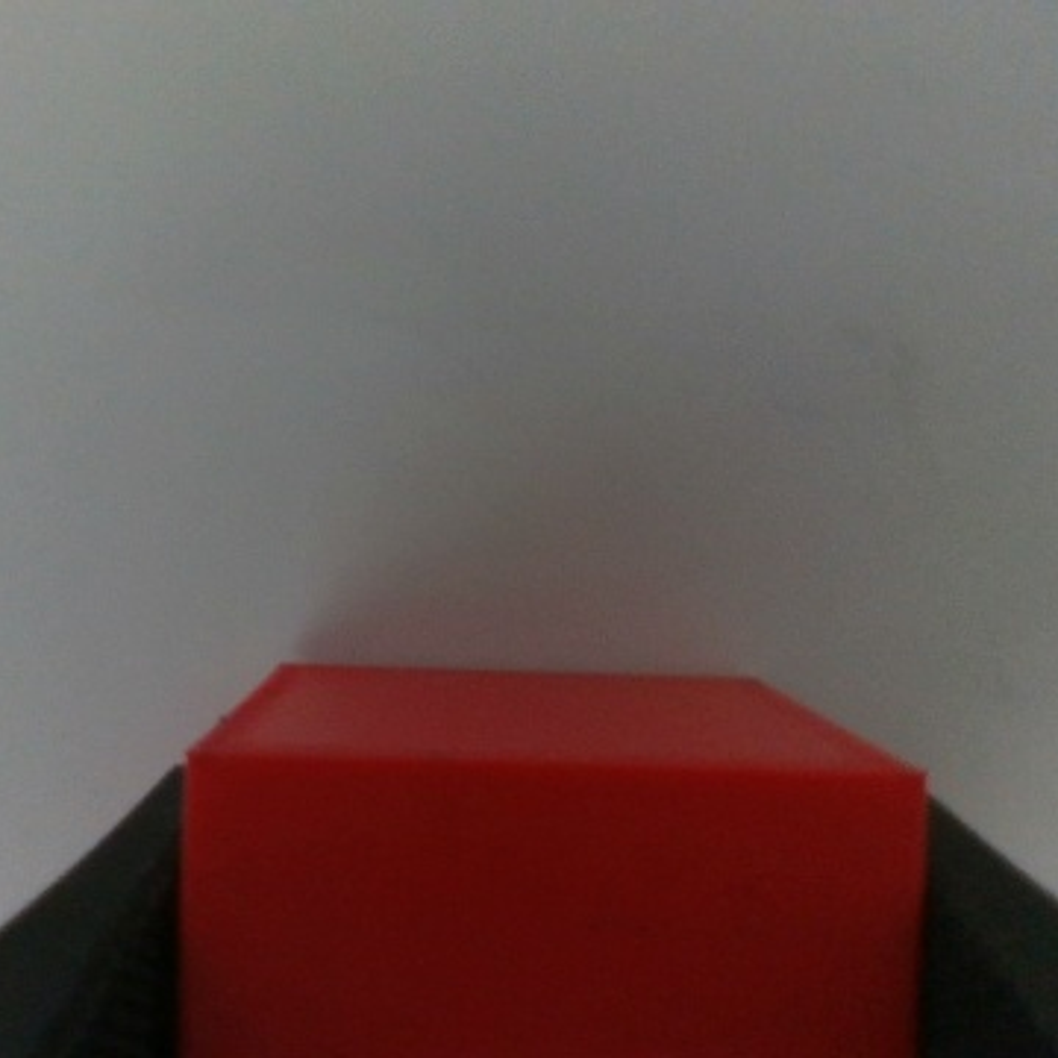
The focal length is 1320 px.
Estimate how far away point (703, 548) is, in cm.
13.3
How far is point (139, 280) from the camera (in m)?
0.131
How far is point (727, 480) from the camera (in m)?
0.132
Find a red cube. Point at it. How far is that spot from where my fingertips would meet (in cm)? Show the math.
Where the fingertips would meet: pixel (509, 894), depth ≈ 11.9 cm
Red cube: pixel (527, 865), depth ≈ 8.8 cm
Ahead = object depth - fingertip depth = 8.8 - 11.9 = -3.1 cm
Right of the fingertips ≈ -0.1 cm
Down from the fingertips ≈ -1.0 cm
Distance = sqrt(ahead^2 + right^2 + down^2) = sqrt((-3.1)^2 + (-0.1)^2 + (-1.0)^2) = 3.3 cm
